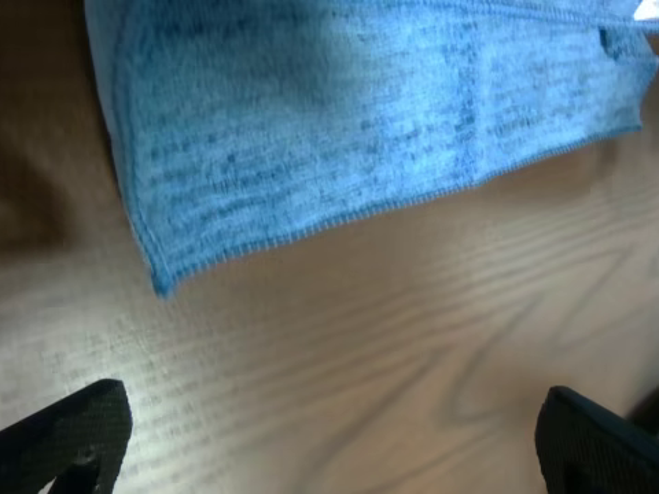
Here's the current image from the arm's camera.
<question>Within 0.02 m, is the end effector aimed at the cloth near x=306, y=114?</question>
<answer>no</answer>
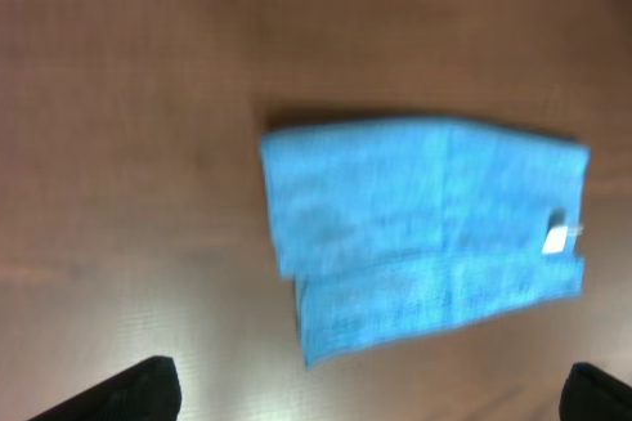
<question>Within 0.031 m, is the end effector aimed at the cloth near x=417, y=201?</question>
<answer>no</answer>
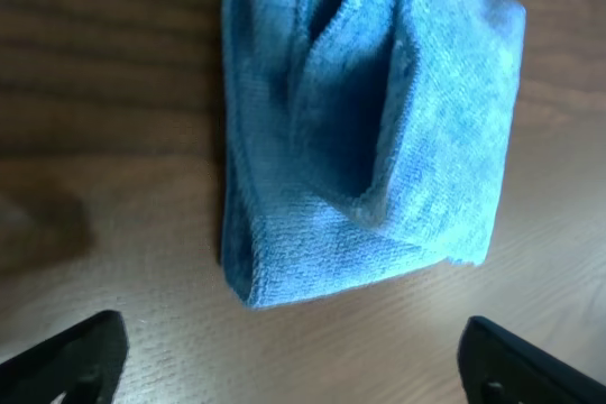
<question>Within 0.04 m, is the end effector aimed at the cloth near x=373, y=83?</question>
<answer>no</answer>
